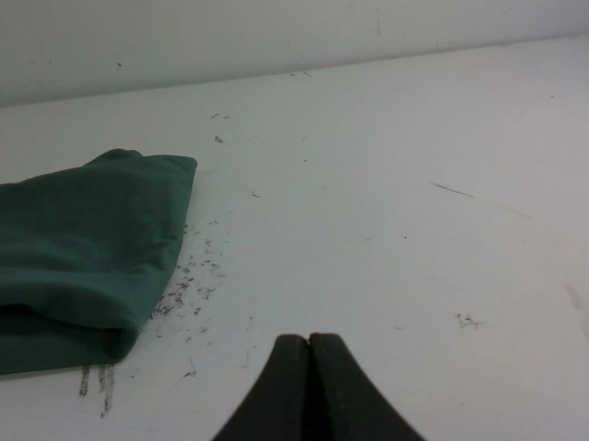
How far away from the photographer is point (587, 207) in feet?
1.396

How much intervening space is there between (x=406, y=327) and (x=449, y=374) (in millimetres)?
41

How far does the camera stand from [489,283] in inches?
14.37

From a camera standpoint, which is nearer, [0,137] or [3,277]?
[3,277]

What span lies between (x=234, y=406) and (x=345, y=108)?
1.367 feet

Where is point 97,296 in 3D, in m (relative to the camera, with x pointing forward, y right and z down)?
(0.312, -0.110, 0.043)

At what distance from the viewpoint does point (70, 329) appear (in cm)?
32.6

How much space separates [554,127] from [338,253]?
0.938 feet

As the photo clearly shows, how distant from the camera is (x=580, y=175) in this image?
46.6 centimetres

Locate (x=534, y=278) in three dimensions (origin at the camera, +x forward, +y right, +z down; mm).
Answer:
(367, 157, 38)

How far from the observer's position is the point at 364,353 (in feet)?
1.043

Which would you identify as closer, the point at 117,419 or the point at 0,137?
the point at 117,419

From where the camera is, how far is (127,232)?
0.400 m

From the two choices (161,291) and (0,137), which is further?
(0,137)

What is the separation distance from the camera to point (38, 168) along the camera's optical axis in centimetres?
56.0

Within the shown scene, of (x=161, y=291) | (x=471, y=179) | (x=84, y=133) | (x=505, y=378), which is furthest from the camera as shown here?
(x=84, y=133)

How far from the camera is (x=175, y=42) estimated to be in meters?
0.735

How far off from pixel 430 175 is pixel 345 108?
0.183m

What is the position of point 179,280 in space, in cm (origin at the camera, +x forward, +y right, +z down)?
(39.7, -8.2, 4.3)

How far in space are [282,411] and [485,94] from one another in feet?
2.012

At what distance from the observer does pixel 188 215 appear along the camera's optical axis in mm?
469

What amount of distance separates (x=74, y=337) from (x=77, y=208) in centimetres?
13.5

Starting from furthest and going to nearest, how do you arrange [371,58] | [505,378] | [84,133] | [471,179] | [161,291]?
[371,58] → [84,133] → [471,179] → [161,291] → [505,378]
